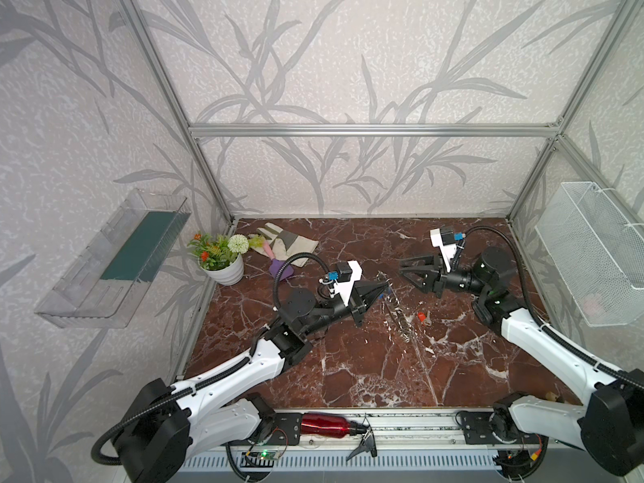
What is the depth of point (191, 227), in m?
1.022
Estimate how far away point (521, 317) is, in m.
0.567
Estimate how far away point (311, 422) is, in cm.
71.7
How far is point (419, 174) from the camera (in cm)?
114.0
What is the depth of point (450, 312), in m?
0.970
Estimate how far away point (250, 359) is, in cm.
51.9
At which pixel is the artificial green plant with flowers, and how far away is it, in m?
(216, 252), 0.884 m
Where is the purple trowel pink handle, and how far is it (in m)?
(275, 265), 1.085 m
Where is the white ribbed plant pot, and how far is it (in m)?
(229, 275), 0.976 m
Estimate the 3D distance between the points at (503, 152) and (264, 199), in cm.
92.6
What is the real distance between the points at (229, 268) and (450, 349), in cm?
72.7
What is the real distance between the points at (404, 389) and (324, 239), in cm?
60.8
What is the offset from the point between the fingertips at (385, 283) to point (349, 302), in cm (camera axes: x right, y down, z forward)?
-7.9, 3.0, -5.6
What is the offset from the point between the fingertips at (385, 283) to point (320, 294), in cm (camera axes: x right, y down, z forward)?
-14.0, 1.6, -4.4
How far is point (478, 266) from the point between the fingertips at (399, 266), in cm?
17.0
